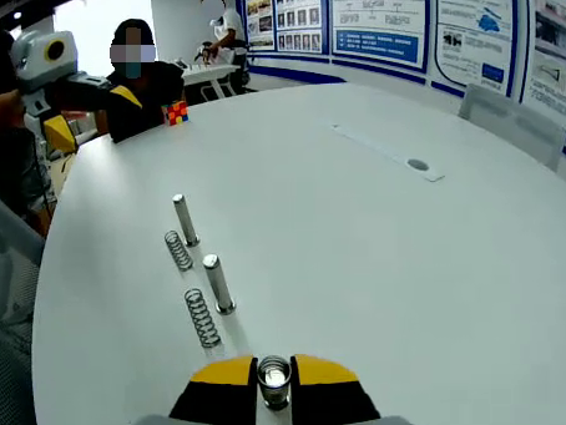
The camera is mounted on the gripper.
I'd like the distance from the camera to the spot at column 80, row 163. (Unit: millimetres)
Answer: about 502 mm
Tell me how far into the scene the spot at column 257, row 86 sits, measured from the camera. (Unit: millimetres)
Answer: about 4161 mm
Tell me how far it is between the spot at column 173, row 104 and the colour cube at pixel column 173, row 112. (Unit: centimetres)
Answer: about 2.4 cm
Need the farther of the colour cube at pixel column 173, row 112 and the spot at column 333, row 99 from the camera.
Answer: the spot at column 333, row 99
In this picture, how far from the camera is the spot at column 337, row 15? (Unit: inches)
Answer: about 86.0 in
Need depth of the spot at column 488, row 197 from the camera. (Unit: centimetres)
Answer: about 33.8 cm
